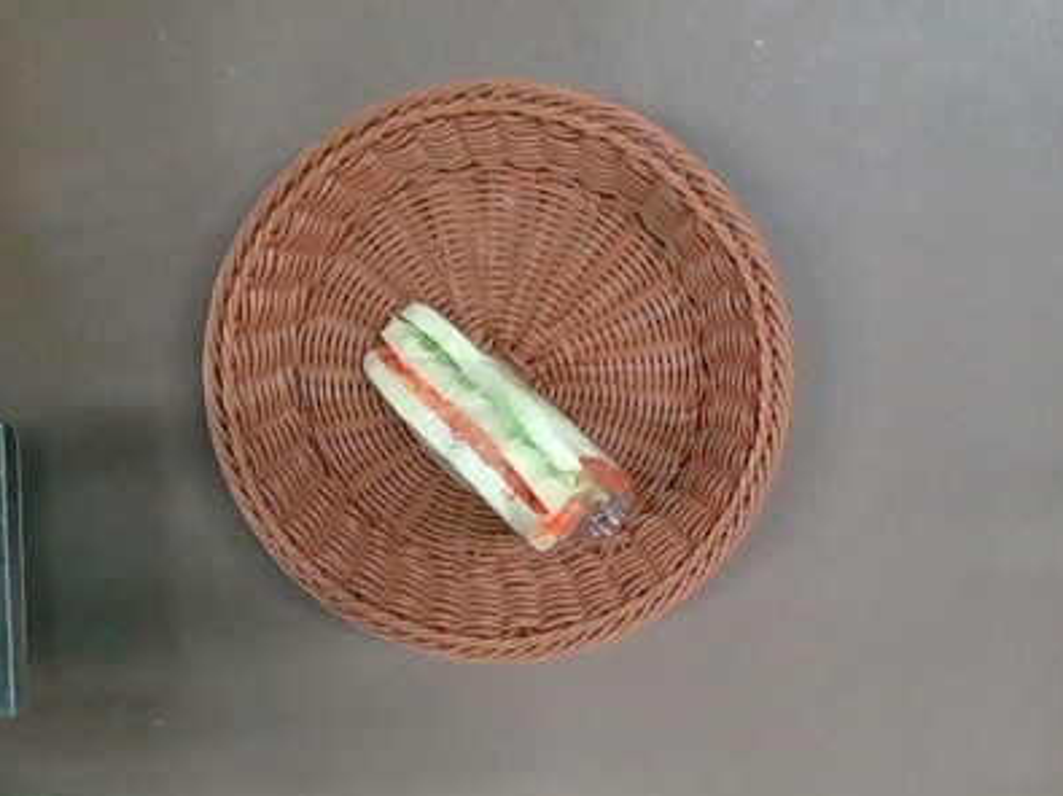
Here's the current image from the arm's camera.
Operator: Would it be wrong to call the basket at pixel x=520, y=208 the larger one compared with the sandwich?
Robot: No.
Operator: If each had a box made to fit it snugly and you swapped their boxes, which would rattle around loosely, the sandwich or the basket at pixel x=520, y=208?
Robot: The sandwich.
